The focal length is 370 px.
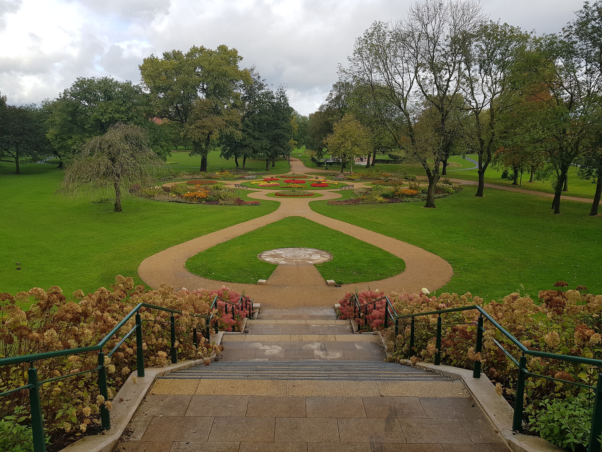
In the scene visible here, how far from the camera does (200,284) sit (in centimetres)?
1245

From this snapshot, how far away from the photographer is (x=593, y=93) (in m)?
20.6

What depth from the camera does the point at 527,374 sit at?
11.8 ft

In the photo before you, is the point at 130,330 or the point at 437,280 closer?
the point at 130,330

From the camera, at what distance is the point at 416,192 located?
3216cm

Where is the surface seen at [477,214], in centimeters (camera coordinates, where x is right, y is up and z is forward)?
(1172, 76, 2455)

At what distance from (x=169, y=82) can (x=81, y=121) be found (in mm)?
10969

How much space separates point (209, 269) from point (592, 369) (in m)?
11.8

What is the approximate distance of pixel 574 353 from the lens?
4289mm

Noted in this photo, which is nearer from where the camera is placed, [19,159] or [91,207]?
[91,207]

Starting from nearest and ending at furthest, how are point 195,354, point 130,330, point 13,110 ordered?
point 130,330
point 195,354
point 13,110

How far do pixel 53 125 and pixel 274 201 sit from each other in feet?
114

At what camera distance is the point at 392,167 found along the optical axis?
204 ft

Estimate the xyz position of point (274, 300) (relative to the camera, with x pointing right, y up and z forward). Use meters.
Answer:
(-0.84, -2.34, 11.60)

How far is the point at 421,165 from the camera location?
2664 cm

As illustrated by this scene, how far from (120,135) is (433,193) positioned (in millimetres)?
21432

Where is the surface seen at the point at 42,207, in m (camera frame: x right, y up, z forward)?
(-18.23, 1.32, 26.08)

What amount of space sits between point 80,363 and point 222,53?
5043 centimetres

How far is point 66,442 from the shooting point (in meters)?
3.40

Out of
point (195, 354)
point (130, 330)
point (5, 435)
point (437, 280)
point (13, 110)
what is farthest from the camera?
point (13, 110)

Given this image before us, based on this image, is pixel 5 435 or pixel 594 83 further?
pixel 594 83

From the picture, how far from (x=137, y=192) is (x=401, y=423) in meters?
32.5

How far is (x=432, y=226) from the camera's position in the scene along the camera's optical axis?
21281 millimetres
